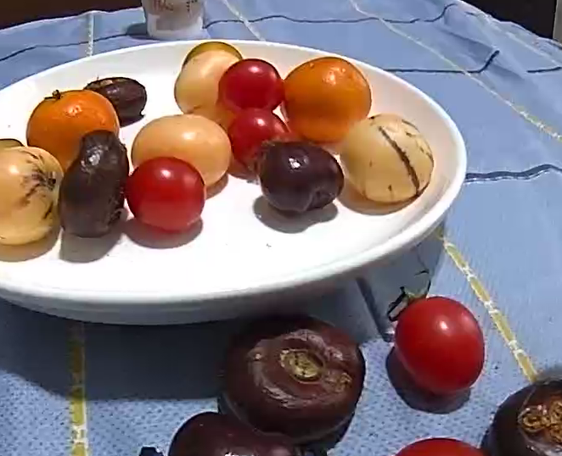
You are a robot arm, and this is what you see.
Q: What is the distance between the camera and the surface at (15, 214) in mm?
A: 177 mm
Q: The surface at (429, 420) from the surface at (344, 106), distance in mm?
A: 158 mm
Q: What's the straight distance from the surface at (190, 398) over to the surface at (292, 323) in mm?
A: 40 mm
